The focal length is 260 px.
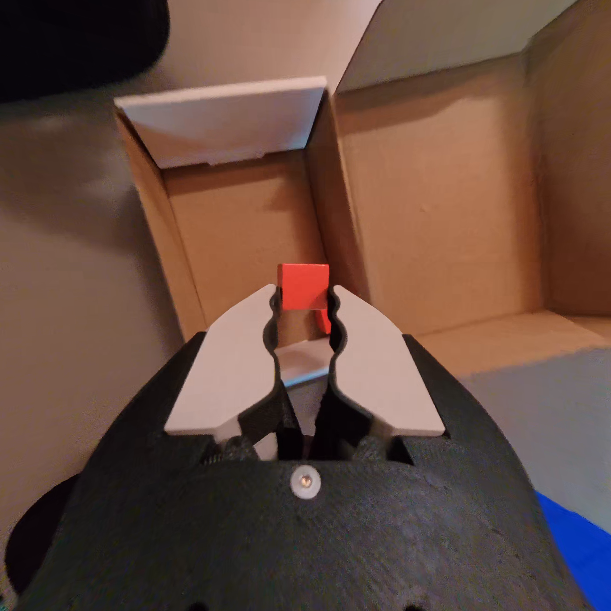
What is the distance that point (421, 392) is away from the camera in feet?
0.239

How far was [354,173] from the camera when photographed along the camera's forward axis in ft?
0.477

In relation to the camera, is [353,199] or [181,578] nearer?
[181,578]

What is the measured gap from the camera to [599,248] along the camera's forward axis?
5.00 inches

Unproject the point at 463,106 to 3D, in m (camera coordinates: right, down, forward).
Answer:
(0.086, -0.108, 0.139)

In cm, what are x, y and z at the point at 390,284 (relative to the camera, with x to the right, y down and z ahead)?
(5.0, -1.3, 15.2)

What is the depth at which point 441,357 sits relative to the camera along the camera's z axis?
0.419 ft

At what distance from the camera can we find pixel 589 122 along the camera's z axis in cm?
12.0

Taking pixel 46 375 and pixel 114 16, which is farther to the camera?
pixel 46 375

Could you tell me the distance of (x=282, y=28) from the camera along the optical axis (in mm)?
178

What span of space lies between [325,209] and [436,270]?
8.2cm

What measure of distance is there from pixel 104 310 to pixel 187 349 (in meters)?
0.127

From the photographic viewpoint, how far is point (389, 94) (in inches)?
5.47

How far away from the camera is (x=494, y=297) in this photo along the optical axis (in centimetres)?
15.2

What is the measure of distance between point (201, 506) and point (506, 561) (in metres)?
0.051

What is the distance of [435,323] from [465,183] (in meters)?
0.081

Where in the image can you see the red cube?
[302,284]

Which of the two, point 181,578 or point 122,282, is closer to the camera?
point 181,578
